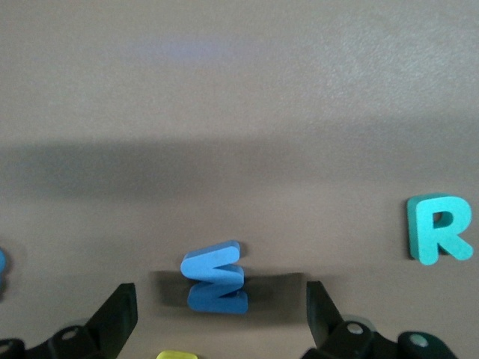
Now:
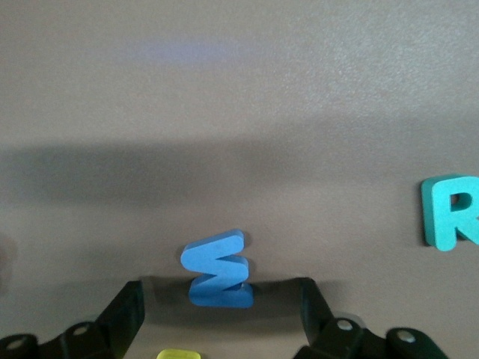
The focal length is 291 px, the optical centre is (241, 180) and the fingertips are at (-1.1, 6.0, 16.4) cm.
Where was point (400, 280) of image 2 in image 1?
[387, 290]
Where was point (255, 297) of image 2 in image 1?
[250, 303]
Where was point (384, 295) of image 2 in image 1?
[371, 304]
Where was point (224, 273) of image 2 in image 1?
[221, 281]
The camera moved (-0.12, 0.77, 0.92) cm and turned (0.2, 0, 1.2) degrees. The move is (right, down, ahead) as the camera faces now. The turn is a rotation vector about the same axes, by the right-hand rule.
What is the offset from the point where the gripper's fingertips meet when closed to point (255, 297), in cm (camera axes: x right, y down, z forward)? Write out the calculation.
In image 1: (250, 303)
Lens distortion: small
With the camera's turn undone = (250, 303) rotated by (-0.2, 0, -1.2) degrees = (253, 304)
Parallax in y = 304 - 297 = 7 px, too small to triangulate
Estimated depth: about 15.0 cm
Right of the camera = (x - centre x) * depth / focal length = (255 - 241) * 15.0 / 291 = 0.7 cm
Down from the camera = (y - centre y) * depth / focal length = (297 - 180) * 15.0 / 291 = 6.0 cm
From the fingertips = (right, down, depth) - fingertips = (0.7, 6.0, 15.0) - (-1.1, 6.0, 16.4) = (1.8, 0.0, -1.4) cm
Is that point where the fingertips would close? yes
